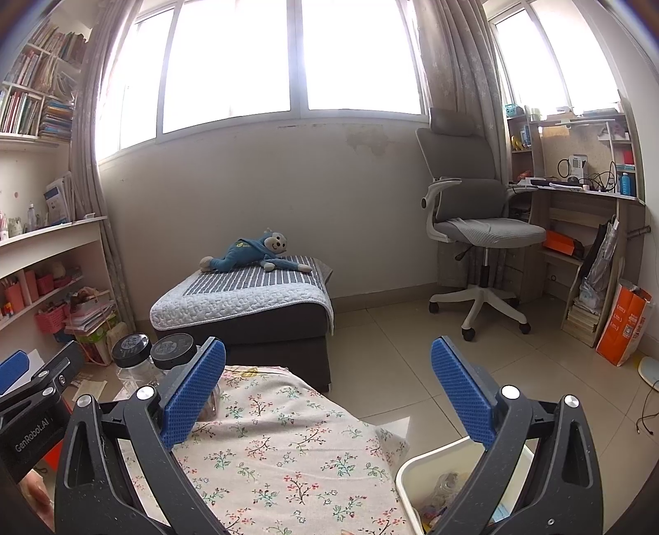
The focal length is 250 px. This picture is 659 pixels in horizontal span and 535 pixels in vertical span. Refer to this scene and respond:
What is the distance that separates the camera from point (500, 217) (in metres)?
1.174

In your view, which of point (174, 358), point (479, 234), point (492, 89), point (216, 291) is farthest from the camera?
point (492, 89)

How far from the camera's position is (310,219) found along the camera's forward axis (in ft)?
4.131

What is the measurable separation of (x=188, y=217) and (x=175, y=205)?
103 millimetres

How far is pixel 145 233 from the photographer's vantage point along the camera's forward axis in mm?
1103

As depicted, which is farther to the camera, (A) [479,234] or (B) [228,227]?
(B) [228,227]

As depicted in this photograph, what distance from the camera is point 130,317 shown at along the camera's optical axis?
1126 mm

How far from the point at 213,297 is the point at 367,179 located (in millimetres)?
949

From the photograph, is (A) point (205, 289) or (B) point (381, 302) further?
(B) point (381, 302)

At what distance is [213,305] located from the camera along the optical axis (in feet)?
2.188

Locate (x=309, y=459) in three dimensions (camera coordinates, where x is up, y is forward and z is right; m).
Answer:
(-0.299, 0.318, -0.033)

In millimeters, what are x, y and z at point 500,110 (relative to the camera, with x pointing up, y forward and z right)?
(935, 1028, 1005)

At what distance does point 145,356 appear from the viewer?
1.154ft

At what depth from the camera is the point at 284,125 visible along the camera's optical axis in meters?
1.112

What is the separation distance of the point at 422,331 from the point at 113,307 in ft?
5.305

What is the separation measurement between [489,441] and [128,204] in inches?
61.86

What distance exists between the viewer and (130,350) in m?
0.343
